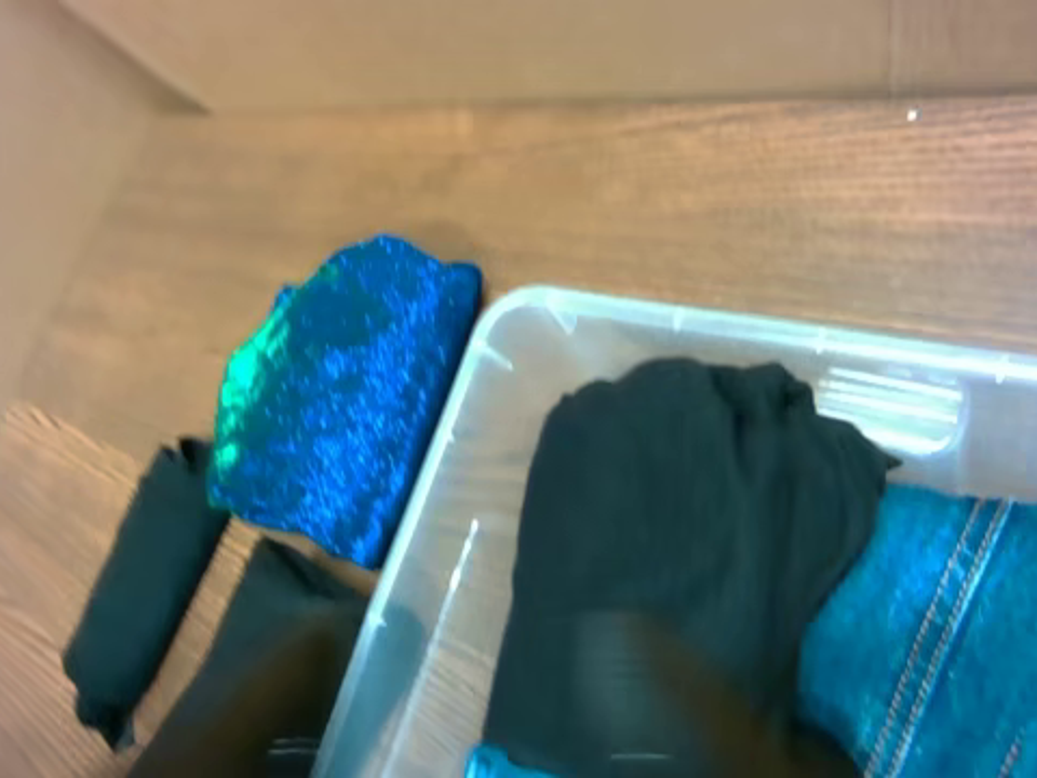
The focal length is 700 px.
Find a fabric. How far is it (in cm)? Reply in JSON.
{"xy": [340, 374], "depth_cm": 45.0}
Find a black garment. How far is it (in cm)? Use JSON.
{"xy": [705, 489], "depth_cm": 24.9}
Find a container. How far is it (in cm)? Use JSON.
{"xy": [1027, 428], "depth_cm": 21.5}
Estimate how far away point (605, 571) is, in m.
0.271
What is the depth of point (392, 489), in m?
0.439
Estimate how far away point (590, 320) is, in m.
0.289
